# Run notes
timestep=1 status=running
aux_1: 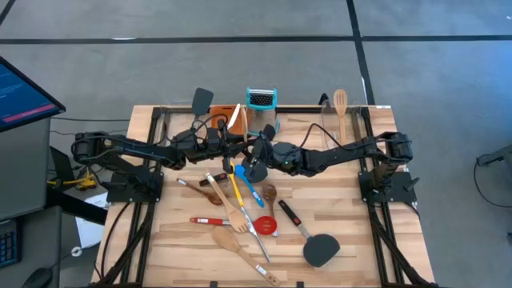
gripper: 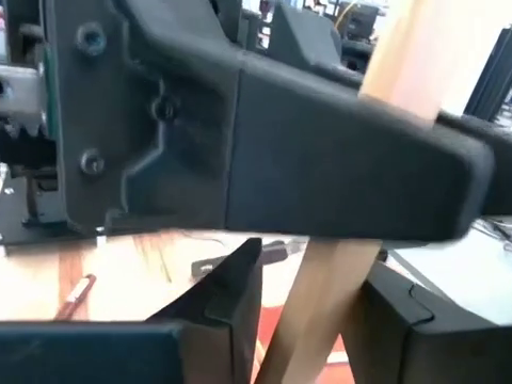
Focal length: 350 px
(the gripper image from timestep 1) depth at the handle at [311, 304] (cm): 6.7
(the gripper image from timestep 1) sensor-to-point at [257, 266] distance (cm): 8.5
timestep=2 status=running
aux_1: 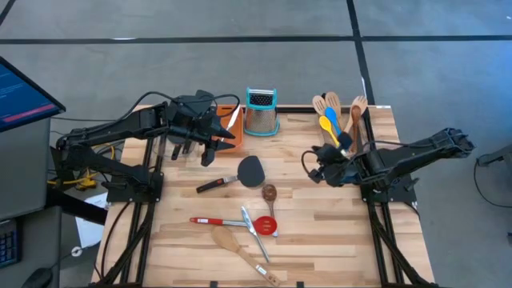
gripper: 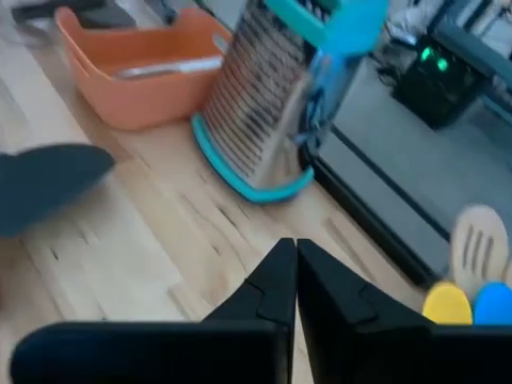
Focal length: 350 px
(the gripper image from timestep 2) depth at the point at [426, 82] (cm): 253.0
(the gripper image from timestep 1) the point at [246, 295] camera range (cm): 7.0
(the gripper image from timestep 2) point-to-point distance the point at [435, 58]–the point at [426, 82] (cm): 16.9
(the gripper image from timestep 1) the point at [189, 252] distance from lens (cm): 46.7
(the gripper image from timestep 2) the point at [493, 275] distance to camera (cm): 29.9
